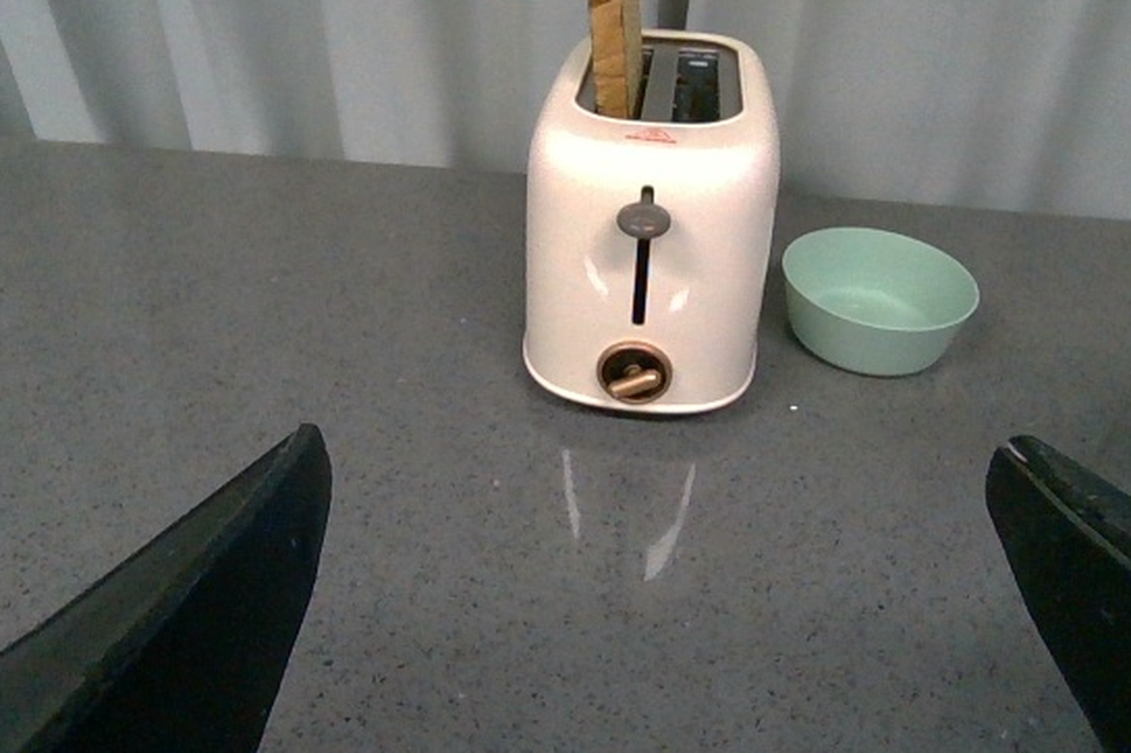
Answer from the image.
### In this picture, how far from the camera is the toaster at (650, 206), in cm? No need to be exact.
37 cm

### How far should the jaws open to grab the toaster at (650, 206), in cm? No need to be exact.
12 cm

